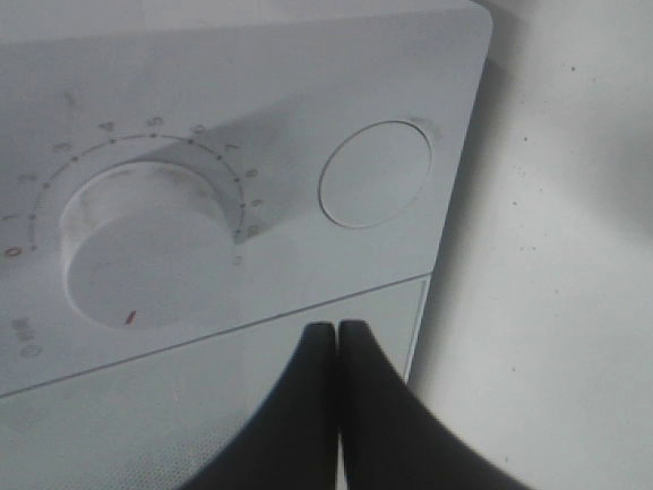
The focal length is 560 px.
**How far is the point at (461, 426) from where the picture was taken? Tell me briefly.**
The point at (461, 426) lies at roughly 0.221 m from the camera.

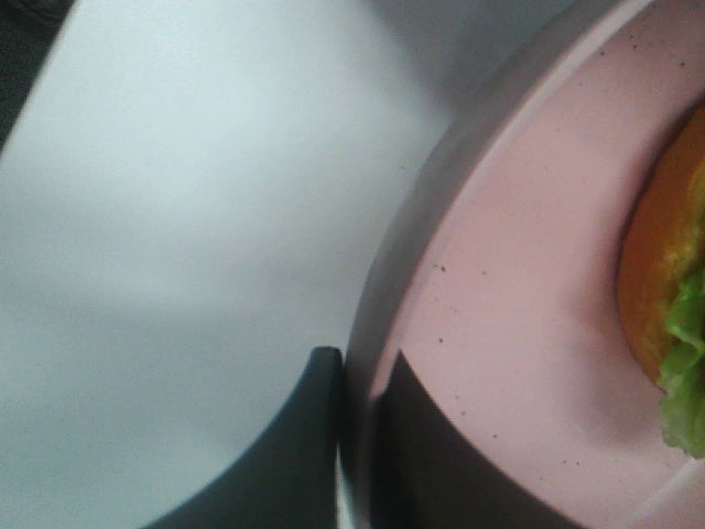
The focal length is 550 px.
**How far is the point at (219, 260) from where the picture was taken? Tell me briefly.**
The point at (219, 260) lies at roughly 0.202 m from the camera.

